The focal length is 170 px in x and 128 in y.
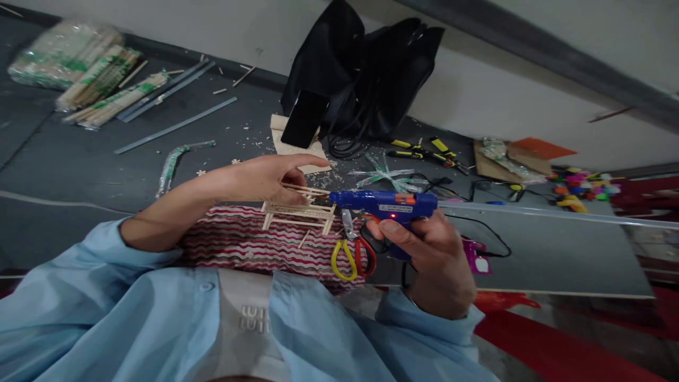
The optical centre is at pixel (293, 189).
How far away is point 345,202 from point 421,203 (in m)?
0.070

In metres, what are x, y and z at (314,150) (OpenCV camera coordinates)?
(0.053, -0.129, 0.415)

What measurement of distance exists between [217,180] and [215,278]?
0.163m

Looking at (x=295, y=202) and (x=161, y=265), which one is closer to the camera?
(x=295, y=202)

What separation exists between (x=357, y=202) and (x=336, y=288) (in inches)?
11.17

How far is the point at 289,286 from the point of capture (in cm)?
22.9

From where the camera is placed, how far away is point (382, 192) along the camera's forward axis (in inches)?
6.88

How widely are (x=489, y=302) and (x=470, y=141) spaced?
0.802 metres

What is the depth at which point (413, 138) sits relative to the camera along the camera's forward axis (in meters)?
0.531

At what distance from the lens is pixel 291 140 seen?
39.8 centimetres

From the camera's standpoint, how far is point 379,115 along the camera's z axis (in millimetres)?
409

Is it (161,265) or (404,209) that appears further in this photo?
(161,265)

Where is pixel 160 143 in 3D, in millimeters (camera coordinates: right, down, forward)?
(-272, -125, 344)

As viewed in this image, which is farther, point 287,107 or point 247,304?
point 287,107

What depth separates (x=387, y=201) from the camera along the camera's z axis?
0.170m

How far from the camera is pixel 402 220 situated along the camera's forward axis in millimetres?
173

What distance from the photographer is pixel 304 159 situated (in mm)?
196

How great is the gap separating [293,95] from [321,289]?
0.488 m

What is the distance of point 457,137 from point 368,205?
2.284 feet

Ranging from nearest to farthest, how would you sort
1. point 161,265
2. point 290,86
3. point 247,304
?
point 247,304, point 161,265, point 290,86

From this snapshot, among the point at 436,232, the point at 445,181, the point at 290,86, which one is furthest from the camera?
the point at 445,181

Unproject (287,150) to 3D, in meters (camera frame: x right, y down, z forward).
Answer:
(-0.014, -0.124, 0.397)

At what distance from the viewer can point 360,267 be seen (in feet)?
1.158
